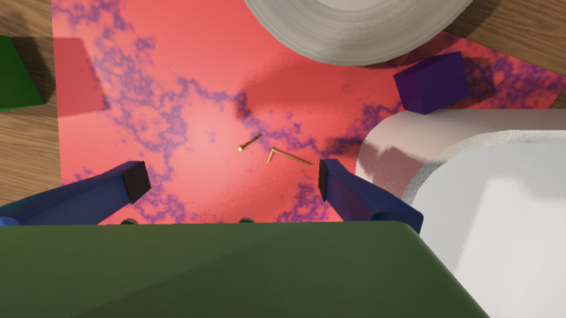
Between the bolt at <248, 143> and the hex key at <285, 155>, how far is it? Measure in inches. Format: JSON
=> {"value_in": 1.5}
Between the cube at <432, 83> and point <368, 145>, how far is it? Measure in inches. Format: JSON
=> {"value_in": 2.5}
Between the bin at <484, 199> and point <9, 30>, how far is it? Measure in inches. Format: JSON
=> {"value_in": 18.4}
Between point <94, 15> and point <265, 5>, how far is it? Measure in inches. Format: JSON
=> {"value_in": 5.7}
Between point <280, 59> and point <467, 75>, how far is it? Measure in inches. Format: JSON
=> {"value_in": 6.3}
